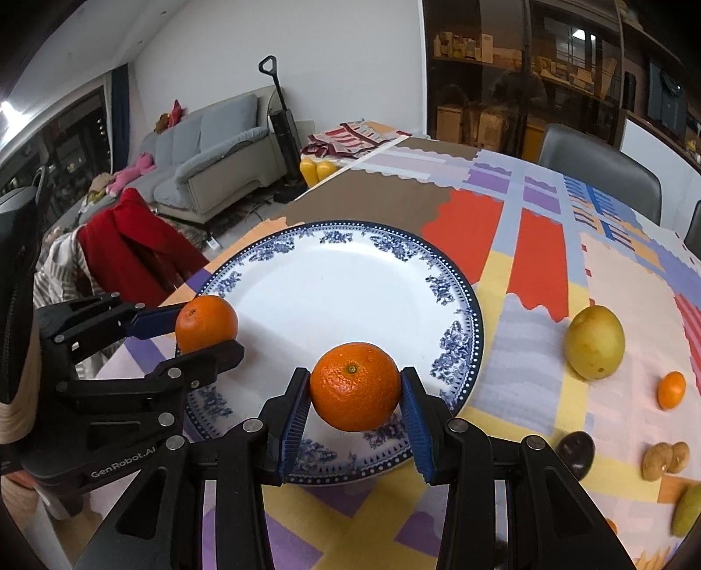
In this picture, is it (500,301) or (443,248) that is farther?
(443,248)

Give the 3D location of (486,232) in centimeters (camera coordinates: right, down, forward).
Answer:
(13.6, -7.2, 24.8)

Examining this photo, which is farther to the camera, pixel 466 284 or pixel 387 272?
pixel 387 272

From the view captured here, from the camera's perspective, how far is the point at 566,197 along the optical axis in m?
0.313

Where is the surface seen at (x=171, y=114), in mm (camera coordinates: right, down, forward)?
(-2116, -2165, 1998)

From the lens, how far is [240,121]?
1542 mm

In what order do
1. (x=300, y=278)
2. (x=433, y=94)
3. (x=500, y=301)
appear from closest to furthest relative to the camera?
(x=500, y=301) → (x=300, y=278) → (x=433, y=94)

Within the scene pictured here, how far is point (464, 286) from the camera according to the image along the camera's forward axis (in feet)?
0.594

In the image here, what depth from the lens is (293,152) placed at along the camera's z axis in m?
1.609

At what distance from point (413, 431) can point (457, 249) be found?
0.620 ft

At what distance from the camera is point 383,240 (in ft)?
0.748

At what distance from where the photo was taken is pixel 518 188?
0.322 meters

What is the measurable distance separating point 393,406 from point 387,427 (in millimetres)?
34

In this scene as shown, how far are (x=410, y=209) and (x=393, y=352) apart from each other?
0.610 feet

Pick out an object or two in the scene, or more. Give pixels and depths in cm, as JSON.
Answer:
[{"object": "patchwork tablecloth", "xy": [539, 246], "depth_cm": 23.0}]

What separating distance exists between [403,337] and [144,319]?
16.3 centimetres

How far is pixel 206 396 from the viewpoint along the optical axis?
0.142 m

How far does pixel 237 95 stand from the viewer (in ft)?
5.262
